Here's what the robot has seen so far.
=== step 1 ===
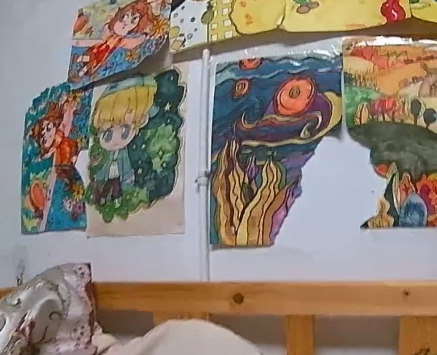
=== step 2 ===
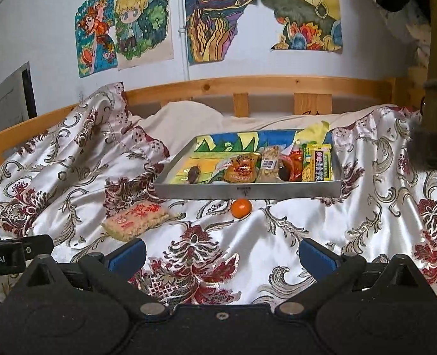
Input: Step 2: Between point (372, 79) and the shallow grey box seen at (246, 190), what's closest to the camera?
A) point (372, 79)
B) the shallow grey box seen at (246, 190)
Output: B
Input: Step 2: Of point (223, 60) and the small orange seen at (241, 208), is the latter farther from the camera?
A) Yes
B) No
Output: B
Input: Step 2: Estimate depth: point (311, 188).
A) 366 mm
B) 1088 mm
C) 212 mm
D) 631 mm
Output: A
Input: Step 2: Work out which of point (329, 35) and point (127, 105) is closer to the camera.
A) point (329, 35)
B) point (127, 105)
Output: A
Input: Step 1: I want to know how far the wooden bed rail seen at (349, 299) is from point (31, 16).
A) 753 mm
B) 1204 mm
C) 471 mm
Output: B
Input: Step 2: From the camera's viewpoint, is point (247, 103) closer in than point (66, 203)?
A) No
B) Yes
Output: A
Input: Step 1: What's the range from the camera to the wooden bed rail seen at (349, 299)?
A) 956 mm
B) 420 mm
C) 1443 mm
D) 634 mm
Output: D
